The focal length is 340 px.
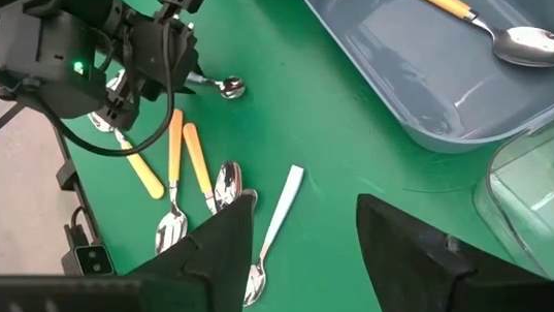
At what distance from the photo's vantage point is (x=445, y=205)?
1.035ft

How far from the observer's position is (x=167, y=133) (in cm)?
44.0

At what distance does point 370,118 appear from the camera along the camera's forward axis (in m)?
0.356

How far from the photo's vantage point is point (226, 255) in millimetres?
70

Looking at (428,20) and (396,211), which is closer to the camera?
(396,211)

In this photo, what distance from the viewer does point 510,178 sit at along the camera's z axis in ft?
0.985

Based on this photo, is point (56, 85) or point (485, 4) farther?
point (485, 4)

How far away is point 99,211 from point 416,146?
0.406m

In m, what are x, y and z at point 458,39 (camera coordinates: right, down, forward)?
(0.183, -0.117, 0.337)

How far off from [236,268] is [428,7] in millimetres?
371

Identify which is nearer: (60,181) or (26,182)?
(60,181)

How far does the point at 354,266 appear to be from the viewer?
0.332 metres

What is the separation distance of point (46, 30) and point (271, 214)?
26.2cm

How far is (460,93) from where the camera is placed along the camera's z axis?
0.326 metres

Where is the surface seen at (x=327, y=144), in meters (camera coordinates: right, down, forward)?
(0.055, -0.013, 0.365)

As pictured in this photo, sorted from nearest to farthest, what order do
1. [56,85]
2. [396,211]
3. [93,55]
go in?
[396,211] < [56,85] < [93,55]

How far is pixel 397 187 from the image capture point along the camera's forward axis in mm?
333

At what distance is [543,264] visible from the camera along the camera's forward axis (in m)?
0.281

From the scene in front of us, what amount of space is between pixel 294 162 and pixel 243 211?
28.5 centimetres

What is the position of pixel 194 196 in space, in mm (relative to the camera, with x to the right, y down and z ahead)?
(-100, 49, 406)

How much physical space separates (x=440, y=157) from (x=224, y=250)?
0.307 meters

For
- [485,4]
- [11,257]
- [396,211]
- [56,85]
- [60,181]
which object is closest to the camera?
[396,211]

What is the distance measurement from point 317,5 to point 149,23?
18.4 centimetres
